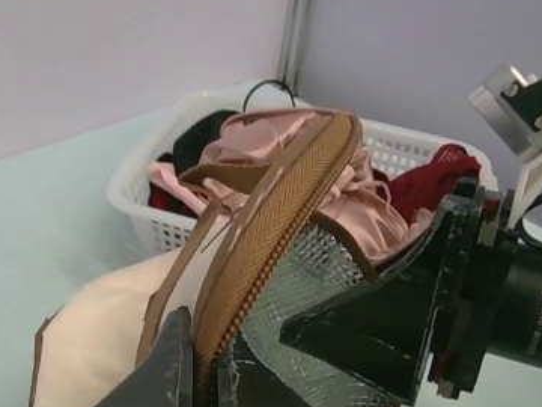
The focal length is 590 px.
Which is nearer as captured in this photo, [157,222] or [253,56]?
[157,222]

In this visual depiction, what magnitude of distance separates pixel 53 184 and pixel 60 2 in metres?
0.212

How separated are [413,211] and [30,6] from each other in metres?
0.476

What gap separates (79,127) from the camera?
31.27 inches

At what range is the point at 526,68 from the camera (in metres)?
0.789

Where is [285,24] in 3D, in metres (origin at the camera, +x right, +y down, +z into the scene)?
(0.021, -0.293, 1.010)

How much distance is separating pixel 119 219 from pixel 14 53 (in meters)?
0.230

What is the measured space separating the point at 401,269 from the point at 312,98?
0.822m

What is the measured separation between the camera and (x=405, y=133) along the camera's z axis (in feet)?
2.261

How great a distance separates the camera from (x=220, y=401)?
0.288 ft

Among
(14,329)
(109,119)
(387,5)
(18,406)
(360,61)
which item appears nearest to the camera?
(18,406)

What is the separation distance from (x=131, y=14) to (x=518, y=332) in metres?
0.655

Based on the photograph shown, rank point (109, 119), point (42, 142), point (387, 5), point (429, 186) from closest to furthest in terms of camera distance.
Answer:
point (429, 186)
point (42, 142)
point (109, 119)
point (387, 5)

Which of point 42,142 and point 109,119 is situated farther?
point 109,119

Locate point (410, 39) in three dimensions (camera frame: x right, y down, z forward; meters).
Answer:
(0.197, -0.232, 0.890)

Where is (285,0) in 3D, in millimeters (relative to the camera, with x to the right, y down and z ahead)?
(20, -322, 980)

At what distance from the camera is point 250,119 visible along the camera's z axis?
24.72 inches

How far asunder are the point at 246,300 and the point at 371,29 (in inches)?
34.64

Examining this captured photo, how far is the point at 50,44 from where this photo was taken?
2.311ft

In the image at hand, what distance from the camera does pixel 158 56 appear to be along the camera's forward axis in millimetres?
842

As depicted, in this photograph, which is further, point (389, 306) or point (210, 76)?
point (210, 76)

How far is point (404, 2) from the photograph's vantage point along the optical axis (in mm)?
879

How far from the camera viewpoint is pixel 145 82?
2.770 ft
